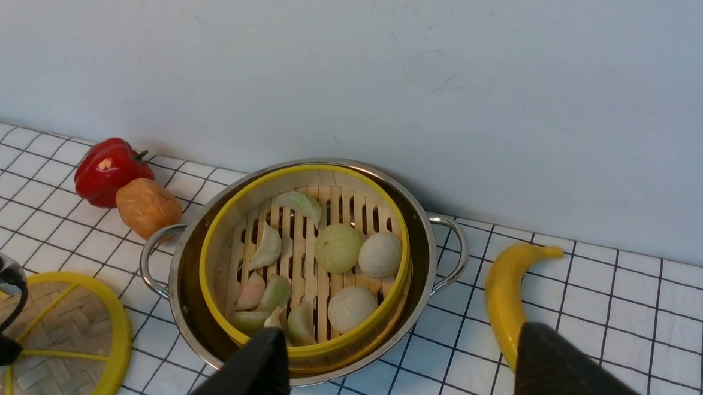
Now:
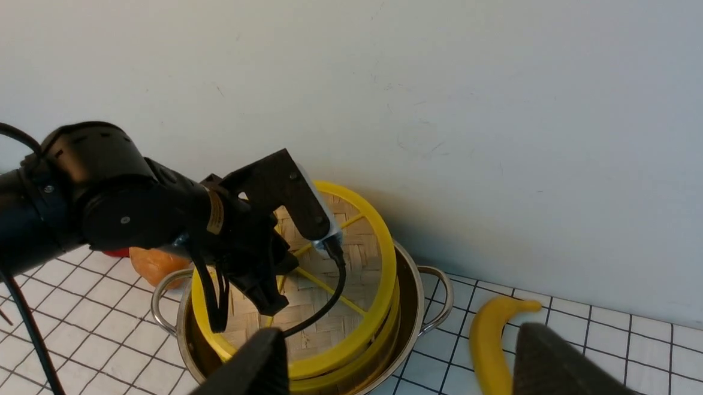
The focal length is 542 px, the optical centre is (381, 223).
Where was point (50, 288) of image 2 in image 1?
[37, 243]
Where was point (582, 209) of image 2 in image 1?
[615, 147]
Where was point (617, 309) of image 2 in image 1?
[647, 253]
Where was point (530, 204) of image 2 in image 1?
[555, 143]
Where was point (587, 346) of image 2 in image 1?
[613, 295]
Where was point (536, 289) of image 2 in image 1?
[558, 233]
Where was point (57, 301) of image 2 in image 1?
[46, 257]
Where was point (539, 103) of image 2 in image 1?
[571, 25]
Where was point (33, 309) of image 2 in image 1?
[21, 267]
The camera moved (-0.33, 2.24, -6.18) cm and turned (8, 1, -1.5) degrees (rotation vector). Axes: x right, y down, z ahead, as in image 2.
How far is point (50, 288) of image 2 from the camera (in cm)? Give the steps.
In image 1: (37, 243)
Lens distortion: small
Corrected for the turn = (37, 243) rotated by (-8, -1, 1.5) degrees = (17, 311)
Parallax in x = 17 - 50 = -33 px
Pixels from centre = 17 - 381 = -364 px
Depth = (focal length · move right - pixels from centre · move ahead) / parallax = (542 · (-0.33) - (-364) · (-6.18)) / (-33) = (-178.86 - 2249.52) / (-33) = -2428.38 / (-33) = 73.6 cm
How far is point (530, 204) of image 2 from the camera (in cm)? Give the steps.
In image 1: (555, 143)
Lens distortion: small
Corrected for the turn = (555, 143) rotated by (-8, -1, 1.5) degrees = (544, 224)
Parallax in y = 224 - 204 = 20 px
Pixels from centre = 224 - 223 = 1 px
Depth = (focal length · move down - pixels from centre · move ahead) / parallax = (542 · 2.24 - 1 · (-6.18)) / 20 = (1214.08 - (-6.18)) / 20 = 1220.26 / 20 = 61.0 cm
